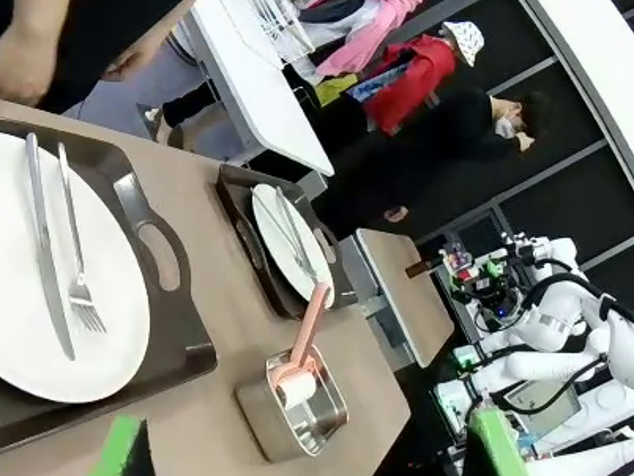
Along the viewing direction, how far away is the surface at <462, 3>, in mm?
Somewhere near 3986 mm.
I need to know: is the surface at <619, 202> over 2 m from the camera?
yes
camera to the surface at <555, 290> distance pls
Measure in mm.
Looks like 1197 mm.
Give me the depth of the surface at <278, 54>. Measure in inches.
About 82.5 in.
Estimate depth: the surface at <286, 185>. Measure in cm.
It's roughly 121.0 cm from the lens.
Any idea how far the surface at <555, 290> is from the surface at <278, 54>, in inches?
About 54.5 in, straight-line.
